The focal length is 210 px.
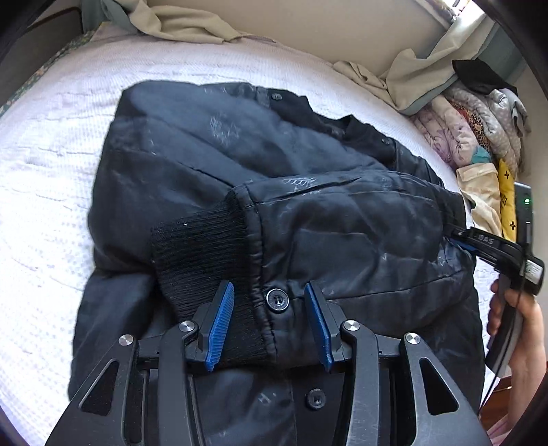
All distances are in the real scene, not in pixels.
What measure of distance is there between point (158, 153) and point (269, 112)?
125mm

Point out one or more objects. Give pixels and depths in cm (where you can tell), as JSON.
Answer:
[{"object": "white bedspread", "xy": [51, 154]}, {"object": "dark padded jacket", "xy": [239, 164], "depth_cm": 14.5}, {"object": "beige cloth", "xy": [192, 24]}, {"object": "button", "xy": [276, 299], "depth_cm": 10.8}]

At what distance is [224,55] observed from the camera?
14.06 inches

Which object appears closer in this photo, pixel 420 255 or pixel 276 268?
pixel 276 268

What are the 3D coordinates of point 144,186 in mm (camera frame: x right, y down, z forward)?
(-72, -28, 108)

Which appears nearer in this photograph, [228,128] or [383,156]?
[228,128]

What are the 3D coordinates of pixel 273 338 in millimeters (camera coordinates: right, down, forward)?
(4, 55, 102)

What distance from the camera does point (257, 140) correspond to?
16.0 cm

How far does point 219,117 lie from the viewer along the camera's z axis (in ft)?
0.497

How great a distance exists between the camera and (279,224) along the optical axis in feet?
0.367

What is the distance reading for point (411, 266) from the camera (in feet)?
0.465

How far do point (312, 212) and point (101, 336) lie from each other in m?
0.144

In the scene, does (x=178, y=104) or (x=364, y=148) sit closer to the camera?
(x=178, y=104)

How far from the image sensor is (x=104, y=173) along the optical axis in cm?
10.4

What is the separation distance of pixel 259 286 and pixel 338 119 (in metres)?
0.338

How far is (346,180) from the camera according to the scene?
0.471 ft

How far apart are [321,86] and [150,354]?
21.81 inches

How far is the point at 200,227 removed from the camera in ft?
0.345
